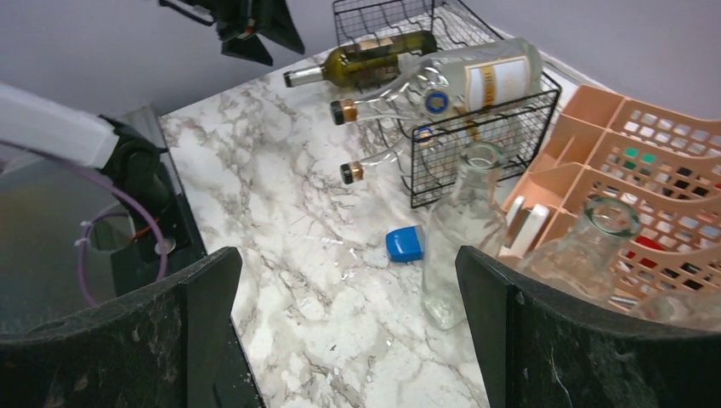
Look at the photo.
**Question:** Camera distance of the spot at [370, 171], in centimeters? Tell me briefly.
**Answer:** Maybe 59.2 cm.

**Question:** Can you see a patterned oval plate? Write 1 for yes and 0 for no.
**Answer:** 0

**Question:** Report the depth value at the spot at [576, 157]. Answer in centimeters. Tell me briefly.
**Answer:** Looks like 52.3 cm.

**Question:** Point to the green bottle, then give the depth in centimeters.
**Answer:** [373, 62], 66.7 cm

